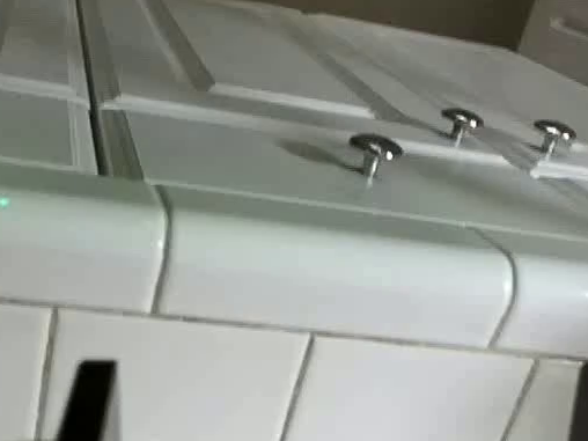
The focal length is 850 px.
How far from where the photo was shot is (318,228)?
358 mm

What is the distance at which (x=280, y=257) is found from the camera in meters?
0.348

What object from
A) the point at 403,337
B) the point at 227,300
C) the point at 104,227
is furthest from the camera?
the point at 403,337

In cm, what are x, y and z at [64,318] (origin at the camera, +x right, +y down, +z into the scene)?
(-9.3, 4.0, 33.4)

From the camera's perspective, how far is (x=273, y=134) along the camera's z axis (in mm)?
446

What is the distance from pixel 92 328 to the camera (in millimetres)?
339

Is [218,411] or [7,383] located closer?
[7,383]

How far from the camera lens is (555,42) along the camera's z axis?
1.118 metres

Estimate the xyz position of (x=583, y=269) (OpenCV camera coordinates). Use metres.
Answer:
(0.128, 0.023, 0.397)

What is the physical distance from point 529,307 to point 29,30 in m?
0.336

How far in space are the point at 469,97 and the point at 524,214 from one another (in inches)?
8.43

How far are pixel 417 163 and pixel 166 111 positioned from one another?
13.7cm

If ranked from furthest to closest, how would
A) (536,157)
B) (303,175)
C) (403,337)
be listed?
(536,157), (303,175), (403,337)

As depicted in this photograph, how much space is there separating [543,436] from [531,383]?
0.035m

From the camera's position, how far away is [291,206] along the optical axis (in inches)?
14.44

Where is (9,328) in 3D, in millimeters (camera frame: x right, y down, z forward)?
(-115, 43, 330)

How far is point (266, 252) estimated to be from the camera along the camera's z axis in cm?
34.5

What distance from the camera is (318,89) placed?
54.8 centimetres

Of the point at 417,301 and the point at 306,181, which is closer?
the point at 417,301

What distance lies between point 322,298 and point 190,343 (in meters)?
0.059

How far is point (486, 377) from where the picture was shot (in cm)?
40.0

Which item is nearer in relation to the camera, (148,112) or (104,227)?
(104,227)

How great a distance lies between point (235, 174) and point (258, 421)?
0.369 feet
